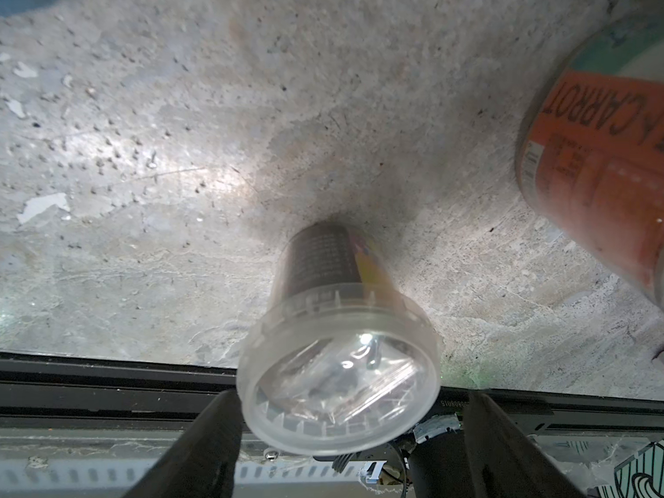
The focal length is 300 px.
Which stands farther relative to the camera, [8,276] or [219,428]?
[8,276]

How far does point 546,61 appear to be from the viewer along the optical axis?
112 millimetres

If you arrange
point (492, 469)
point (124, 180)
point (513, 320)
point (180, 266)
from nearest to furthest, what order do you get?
point (492, 469) → point (124, 180) → point (180, 266) → point (513, 320)

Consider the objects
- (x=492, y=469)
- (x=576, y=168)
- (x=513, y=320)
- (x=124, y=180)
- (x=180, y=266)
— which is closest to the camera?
(x=492, y=469)

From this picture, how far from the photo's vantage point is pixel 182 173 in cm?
12.8

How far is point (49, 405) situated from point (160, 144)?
0.17 metres

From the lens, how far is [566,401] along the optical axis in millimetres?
256

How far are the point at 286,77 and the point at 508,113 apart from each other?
0.09 meters

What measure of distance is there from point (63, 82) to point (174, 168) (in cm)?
4.0

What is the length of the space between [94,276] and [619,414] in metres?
0.45

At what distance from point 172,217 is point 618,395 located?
40.3cm

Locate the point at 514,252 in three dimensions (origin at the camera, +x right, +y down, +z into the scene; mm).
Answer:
(106, 2, 164)

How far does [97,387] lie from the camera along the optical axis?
0.607ft

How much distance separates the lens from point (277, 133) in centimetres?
12.2

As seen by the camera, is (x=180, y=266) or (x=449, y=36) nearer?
(x=449, y=36)

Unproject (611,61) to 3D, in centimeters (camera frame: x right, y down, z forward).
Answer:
(10.0, -6.2, 9.6)

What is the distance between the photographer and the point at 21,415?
0.626ft

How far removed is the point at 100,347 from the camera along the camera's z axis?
172mm

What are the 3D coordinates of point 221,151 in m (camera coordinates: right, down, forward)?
(-0.045, -0.037, 0.124)

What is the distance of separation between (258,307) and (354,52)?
12.4 cm

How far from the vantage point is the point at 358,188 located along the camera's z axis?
136mm

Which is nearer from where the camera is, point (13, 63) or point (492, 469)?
point (492, 469)

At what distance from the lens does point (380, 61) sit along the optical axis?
0.11m
